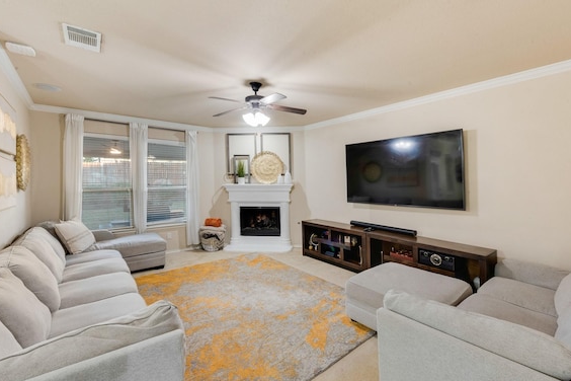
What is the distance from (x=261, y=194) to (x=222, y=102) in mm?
2100

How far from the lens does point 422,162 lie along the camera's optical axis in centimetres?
337

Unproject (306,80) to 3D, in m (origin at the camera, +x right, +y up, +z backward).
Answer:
(0.24, 1.22, -2.87)

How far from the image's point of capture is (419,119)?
3562 mm

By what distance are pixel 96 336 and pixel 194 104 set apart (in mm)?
3302

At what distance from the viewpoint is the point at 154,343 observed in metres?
1.11

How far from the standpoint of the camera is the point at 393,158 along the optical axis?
370 cm

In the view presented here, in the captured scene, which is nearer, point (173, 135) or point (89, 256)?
point (89, 256)

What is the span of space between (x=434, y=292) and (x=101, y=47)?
343 centimetres

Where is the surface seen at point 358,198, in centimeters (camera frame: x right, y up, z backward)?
(120, -12, -421)

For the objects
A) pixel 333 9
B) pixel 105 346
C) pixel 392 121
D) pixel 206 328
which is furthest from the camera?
pixel 392 121

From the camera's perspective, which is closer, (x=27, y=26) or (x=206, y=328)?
(x=27, y=26)

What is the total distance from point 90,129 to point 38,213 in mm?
1440

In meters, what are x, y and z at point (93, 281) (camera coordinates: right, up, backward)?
(-1.75, -0.83, -2.48)

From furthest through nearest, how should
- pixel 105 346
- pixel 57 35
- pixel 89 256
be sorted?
pixel 89 256 → pixel 57 35 → pixel 105 346

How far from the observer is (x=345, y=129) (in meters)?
4.57

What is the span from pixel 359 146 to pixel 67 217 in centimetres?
461

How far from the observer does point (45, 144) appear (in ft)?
13.1

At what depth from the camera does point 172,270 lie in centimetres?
416

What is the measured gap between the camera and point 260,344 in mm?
2269

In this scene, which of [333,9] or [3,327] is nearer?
[3,327]

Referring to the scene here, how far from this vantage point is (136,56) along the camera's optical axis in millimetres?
2290

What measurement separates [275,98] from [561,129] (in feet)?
9.38
